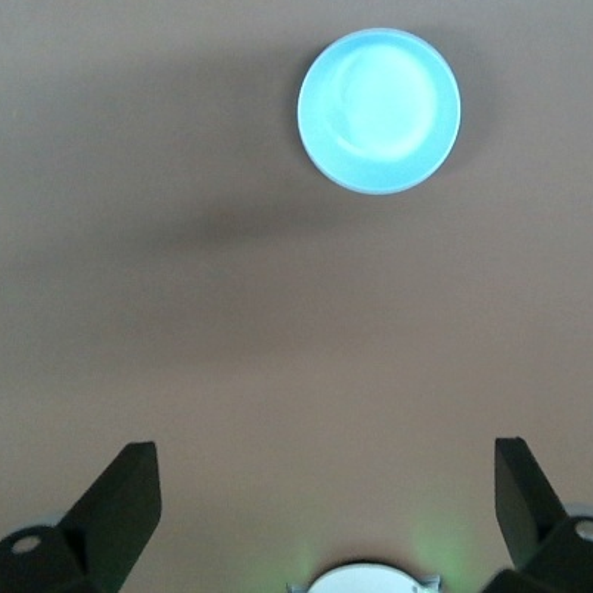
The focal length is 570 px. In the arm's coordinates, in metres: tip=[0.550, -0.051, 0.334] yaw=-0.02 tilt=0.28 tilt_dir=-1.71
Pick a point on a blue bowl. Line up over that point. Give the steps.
Blue bowl: pixel (379, 98)
Going straight down, the gripper lands at: (360, 158)
Gap right in the picture ≈ 0.015 m
Gap up in the picture ≈ 0.046 m
Picture right, in the arm's axes = (cos(yaw), sin(yaw)) = (cos(-0.02), sin(-0.02)) = (1.000, -0.020)
Picture up, in the arm's axes = (-sin(yaw), cos(yaw)) = (0.020, 1.000)
Move = gap right × picture right + gap up × picture up = 0.015 × (1.000, -0.020) + 0.046 × (0.020, 1.000) = (0.016, 0.046) m
Target = tip + move = (0.550, -0.051) + (0.016, 0.046) = (0.566, -0.005) m
Length of the move = √(0.016² + 0.046²) = 0.049 m
Already lined up (within 0.02 m)? 0.049 ≥ 0.02, so no
